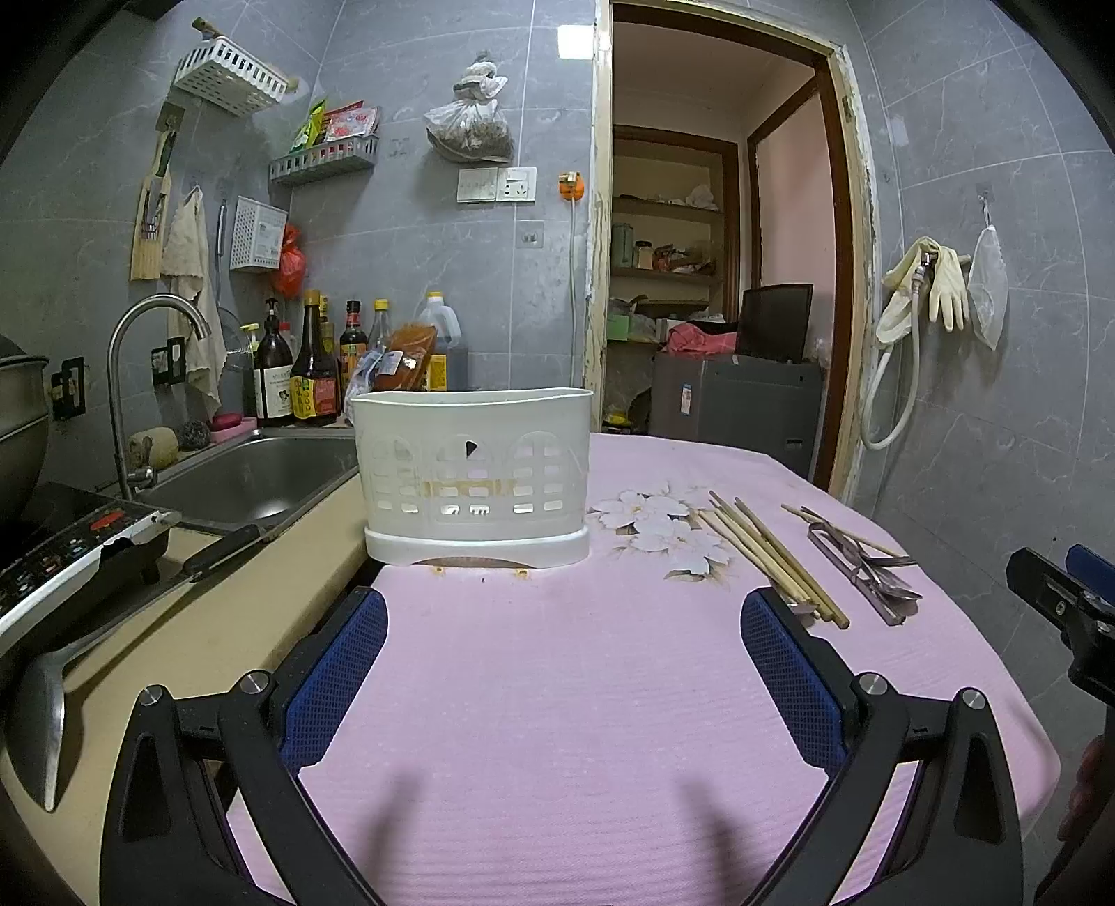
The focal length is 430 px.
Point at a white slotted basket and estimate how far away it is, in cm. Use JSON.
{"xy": [481, 473], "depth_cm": 29.9}
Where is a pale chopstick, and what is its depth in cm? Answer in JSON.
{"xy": [787, 507], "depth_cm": 44.0}
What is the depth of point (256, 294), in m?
0.724
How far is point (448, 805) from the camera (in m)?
0.129
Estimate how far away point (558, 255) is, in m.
0.830
